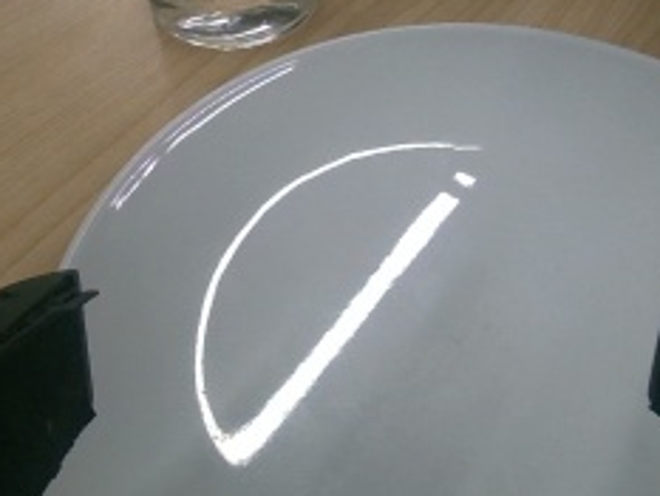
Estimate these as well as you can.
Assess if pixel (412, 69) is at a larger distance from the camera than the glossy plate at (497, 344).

Yep

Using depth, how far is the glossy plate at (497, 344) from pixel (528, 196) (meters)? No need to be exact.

0.05

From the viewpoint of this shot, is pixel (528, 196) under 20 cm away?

Yep

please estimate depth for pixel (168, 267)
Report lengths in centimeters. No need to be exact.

15

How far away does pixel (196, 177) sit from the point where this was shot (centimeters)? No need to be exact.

16

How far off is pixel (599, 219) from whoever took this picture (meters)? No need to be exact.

0.17

